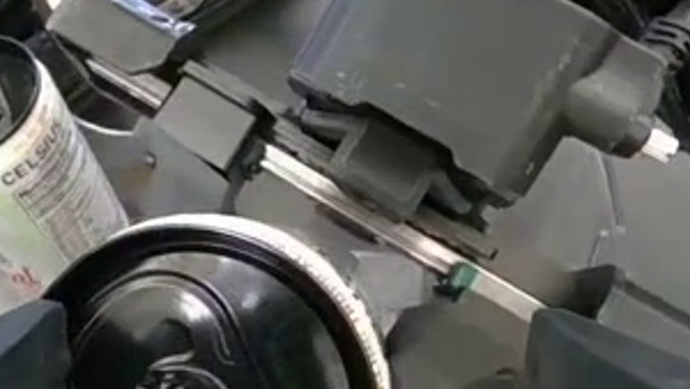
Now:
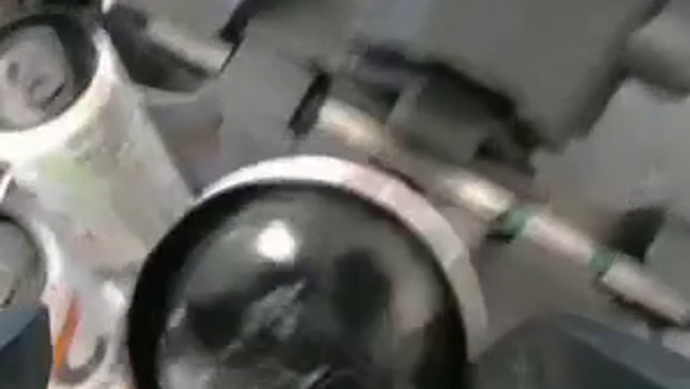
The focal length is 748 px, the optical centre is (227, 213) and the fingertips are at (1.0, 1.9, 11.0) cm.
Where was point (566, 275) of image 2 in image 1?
[514, 335]
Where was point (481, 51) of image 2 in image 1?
[417, 98]
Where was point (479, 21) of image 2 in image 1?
[416, 67]
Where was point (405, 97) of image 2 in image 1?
[347, 143]
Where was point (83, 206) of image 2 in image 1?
[20, 244]
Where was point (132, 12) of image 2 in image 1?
[71, 43]
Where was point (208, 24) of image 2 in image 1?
[146, 58]
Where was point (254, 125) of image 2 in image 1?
[189, 167]
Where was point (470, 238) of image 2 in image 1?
[415, 292]
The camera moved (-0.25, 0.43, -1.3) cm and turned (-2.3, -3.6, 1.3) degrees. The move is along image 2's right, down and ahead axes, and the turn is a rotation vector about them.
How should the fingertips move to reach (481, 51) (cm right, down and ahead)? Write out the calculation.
In image 1: (417, 98)
Lens distortion: too large to triangulate
Estimated depth: about 13.6 cm
Right of the camera = (x - centre x) * depth / focal length = (481 - 227) * 13.6 / 748 = 4.6 cm
Down from the camera = (y - centre y) * depth / focal length = (51 - 213) * 13.6 / 748 = -2.9 cm
From the fingertips = (right, down, depth) - fingertips = (4.6, -2.9, 13.6) - (1.0, 1.9, 11.0) = (3.6, -4.8, 2.6) cm
Between the fingers? no
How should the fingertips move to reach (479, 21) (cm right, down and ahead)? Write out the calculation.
In image 1: (416, 67)
Lens distortion: too large to triangulate
Estimated depth: about 13.6 cm
Right of the camera = (x - centre x) * depth / focal length = (479 - 227) * 13.6 / 748 = 4.6 cm
Down from the camera = (y - centre y) * depth / focal length = (21 - 213) * 13.6 / 748 = -3.5 cm
From the fingertips = (right, down, depth) - fingertips = (4.6, -3.5, 13.6) - (1.0, 1.9, 11.0) = (3.6, -5.4, 2.6) cm
Between the fingers? no
